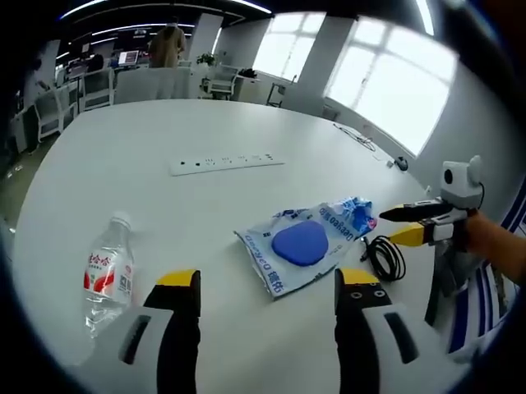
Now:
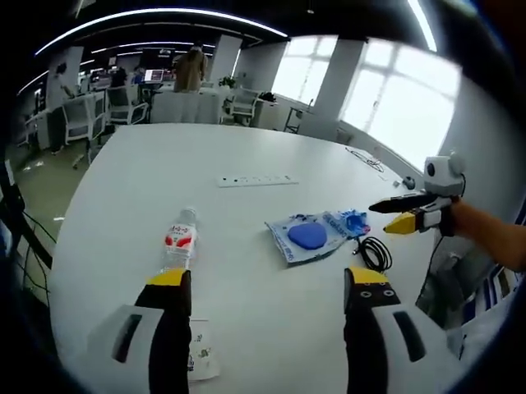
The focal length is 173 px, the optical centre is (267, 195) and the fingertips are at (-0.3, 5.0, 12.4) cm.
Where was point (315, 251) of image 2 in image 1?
[312, 268]
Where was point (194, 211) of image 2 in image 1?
[126, 222]
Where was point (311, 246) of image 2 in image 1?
[307, 261]
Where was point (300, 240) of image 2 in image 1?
[290, 254]
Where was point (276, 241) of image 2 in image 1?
[254, 263]
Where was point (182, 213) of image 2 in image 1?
[110, 225]
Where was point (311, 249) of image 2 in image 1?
[307, 265]
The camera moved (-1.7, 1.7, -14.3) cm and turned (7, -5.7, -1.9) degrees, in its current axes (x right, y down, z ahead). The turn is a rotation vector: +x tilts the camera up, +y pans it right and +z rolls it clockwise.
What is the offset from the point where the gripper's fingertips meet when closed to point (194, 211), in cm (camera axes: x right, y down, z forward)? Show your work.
In image 1: (126, 222)
Lens distortion: too large to triangulate
Depth ≈ 31.5 cm
Right of the camera ≈ -14.3 cm
Down from the camera ≈ 3.1 cm
Offset = (right, down, depth) - fingertips = (-14.3, 3.1, 31.5) - (-0.3, 5.0, 12.4) = (-14.0, -1.9, 19.1) cm
If I closed now, would that point be between the fingertips? no
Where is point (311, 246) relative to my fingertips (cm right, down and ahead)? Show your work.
In image 1: (307, 261)
Lens distortion: small
With the camera's turn undone = (307, 261) rotated by (-7, 5.7, 1.9) degrees = (326, 291)
Disparity in y = 291 - 246 = 45 px
Pixels from centre = 291 - 195 = 96 px
Depth = (focal length · move down - pixels from centre · move ahead) / disparity = (173 · 1.7 - 96 · (-14.3)) / 45 = (294.1 - (-1372.8)) / 45 = 1666.9 / 45 = 37.0 cm
Right of the camera ≈ 9.9 cm
Down from the camera ≈ 11.6 cm
Offset = (right, down, depth) - fingertips = (9.9, 11.6, 37.0) - (-0.3, 5.0, 12.4) = (10.2, 6.6, 24.6) cm
If I closed now, would that point be between the fingertips? no
